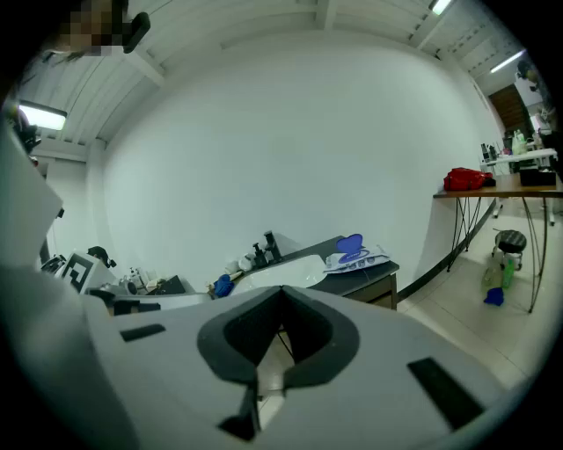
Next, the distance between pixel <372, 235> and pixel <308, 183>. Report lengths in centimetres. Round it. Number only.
52

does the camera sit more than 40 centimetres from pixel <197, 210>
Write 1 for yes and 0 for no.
1

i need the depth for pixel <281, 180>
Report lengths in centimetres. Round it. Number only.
74

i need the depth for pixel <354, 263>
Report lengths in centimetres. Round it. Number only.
37

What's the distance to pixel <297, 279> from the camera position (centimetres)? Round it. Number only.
66

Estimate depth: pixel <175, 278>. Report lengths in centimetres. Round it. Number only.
81

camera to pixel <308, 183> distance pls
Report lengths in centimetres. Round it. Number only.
74

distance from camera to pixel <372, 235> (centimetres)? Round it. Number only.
74

